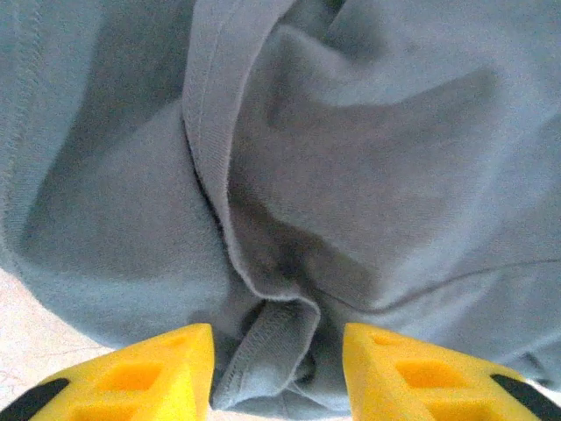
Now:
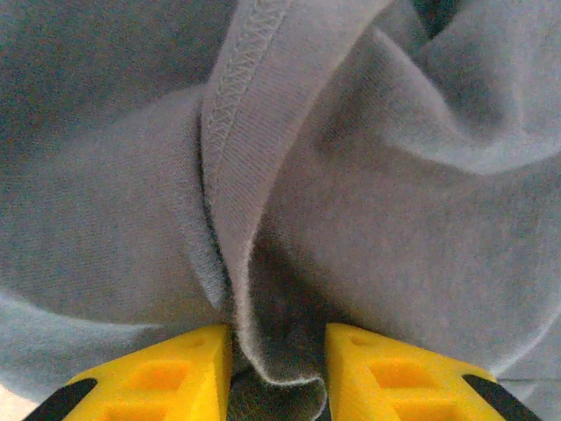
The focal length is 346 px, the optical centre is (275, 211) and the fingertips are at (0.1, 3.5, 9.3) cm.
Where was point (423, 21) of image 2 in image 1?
[328, 10]
